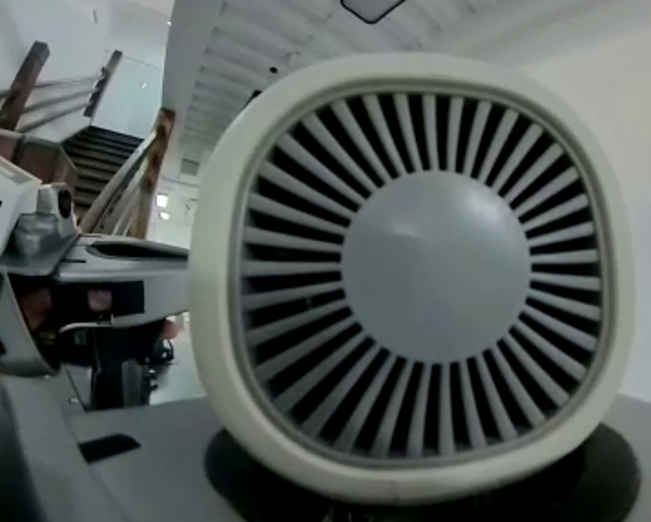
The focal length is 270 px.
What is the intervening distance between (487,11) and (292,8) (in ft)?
3.723

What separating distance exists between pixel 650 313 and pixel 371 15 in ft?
4.915

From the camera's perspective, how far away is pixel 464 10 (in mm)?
1053

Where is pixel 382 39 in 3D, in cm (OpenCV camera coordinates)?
(26.0, -141.2, 145.7)

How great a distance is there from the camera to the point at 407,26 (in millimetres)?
1300

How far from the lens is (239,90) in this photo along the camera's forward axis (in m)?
2.299

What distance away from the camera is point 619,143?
47.1cm

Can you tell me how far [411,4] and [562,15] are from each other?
846 mm

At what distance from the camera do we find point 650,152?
1.274ft

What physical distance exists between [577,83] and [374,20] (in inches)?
35.01

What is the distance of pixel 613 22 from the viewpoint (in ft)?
1.369

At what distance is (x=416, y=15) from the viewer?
120.3 cm

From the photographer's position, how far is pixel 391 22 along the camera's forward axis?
1.311 m

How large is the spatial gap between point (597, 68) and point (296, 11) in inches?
64.96

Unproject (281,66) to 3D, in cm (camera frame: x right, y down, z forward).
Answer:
(-42.3, -144.0, 191.7)

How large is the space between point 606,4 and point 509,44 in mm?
466

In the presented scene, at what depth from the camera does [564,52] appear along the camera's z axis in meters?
0.612

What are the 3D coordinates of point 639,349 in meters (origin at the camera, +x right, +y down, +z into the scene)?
(0.784, 0.271, 0.411)
